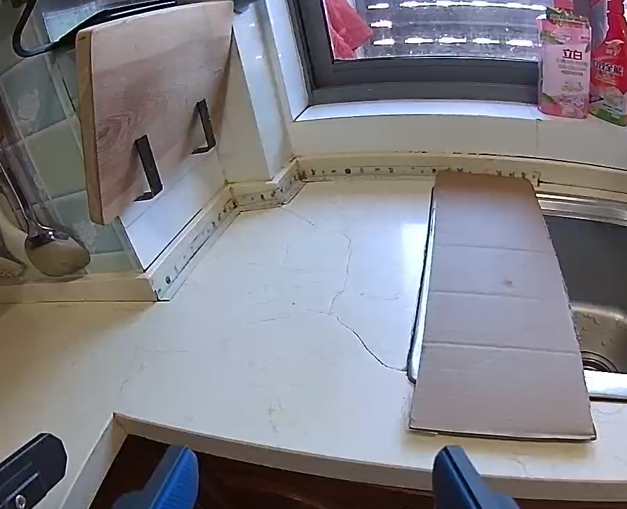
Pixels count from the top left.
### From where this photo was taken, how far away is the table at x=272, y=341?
447 millimetres

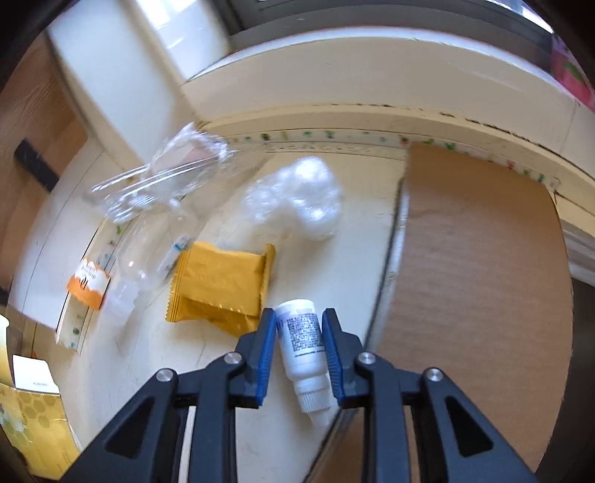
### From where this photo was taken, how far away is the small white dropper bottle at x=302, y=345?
107 millimetres

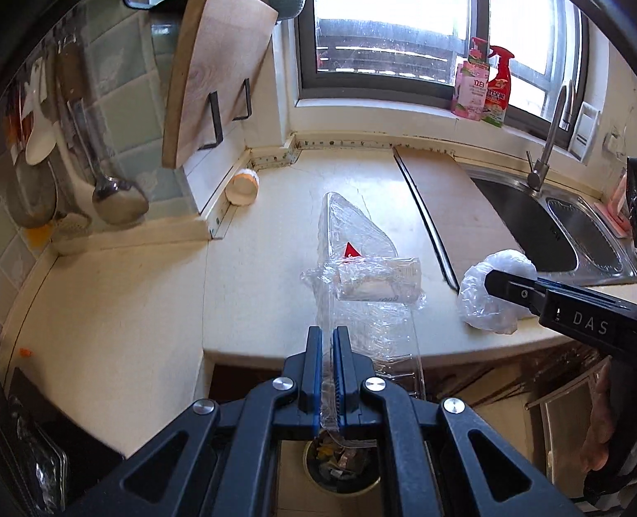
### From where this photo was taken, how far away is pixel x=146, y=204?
334 millimetres

